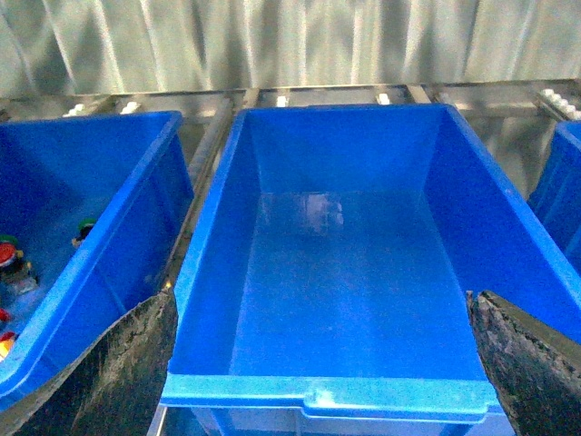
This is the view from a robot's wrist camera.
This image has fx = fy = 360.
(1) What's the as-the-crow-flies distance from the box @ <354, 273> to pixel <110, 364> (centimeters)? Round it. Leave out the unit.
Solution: 50
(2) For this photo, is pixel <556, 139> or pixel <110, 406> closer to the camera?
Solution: pixel <110, 406>
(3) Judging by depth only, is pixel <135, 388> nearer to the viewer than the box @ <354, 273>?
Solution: Yes
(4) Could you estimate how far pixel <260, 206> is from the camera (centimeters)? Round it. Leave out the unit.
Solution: 69
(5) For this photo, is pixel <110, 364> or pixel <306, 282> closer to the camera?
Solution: pixel <110, 364>
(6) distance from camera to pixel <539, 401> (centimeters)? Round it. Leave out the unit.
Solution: 8
